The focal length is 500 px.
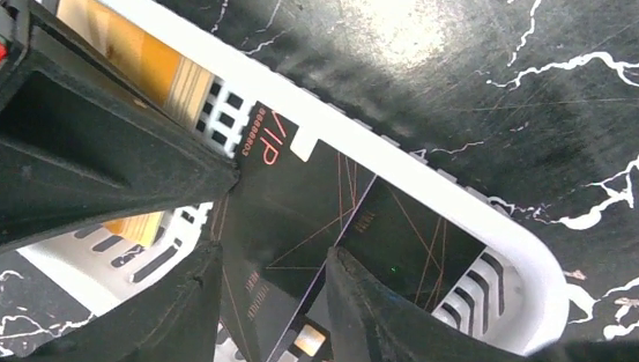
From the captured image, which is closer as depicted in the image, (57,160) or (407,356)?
(407,356)

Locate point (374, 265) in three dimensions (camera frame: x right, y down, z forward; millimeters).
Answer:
(17, 26, 157)

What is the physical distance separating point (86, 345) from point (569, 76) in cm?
13.1

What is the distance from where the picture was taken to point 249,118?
164mm

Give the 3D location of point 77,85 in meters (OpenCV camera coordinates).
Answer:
(-0.058, -0.023, 0.115)

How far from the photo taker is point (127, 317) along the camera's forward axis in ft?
0.283

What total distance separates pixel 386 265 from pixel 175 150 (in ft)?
0.243

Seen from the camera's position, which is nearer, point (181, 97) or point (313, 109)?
point (313, 109)

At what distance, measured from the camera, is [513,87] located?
5.62 inches

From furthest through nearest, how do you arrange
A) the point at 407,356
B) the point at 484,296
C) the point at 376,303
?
the point at 484,296
the point at 376,303
the point at 407,356

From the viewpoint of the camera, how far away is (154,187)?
153 millimetres

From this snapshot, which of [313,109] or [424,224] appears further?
[424,224]

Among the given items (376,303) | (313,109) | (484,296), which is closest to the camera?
(376,303)

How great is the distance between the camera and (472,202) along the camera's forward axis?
0.376 feet

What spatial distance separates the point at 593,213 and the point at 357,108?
0.241 feet

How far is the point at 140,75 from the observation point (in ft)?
0.552

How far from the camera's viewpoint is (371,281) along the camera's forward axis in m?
0.110

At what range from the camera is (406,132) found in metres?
0.157

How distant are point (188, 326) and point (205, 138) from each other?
91mm

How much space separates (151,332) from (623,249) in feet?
0.425

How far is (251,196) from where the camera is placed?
16.6cm

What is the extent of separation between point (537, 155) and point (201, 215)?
114 mm

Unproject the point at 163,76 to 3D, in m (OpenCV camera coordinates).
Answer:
(-0.053, -0.035, 0.166)
